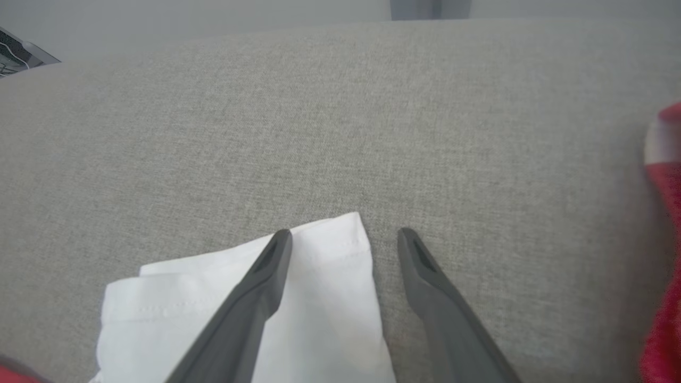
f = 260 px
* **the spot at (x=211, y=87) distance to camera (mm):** 185
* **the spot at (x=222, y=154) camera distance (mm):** 155
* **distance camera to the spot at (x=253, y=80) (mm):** 178
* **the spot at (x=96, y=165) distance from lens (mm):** 178
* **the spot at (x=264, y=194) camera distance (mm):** 137
